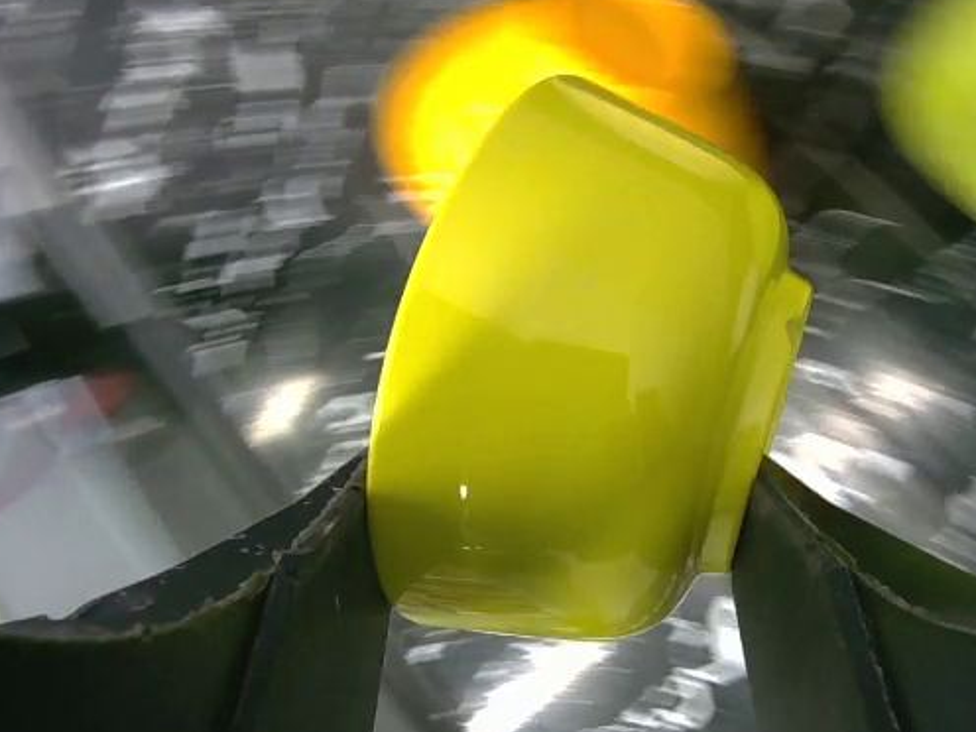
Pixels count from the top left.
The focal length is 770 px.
I'm about to grab the yellow bowl at (x=603, y=311). How wide is it? Use centimetres. Reply in plain English.
=> The estimated width of the yellow bowl at (x=603, y=311) is 6 cm.
What is the true length of the yellow bowl at (x=603, y=311), not its size in pixels? Use centimetres. Reply in plain English.
=> The true length of the yellow bowl at (x=603, y=311), not its pixel size, is 9 cm.
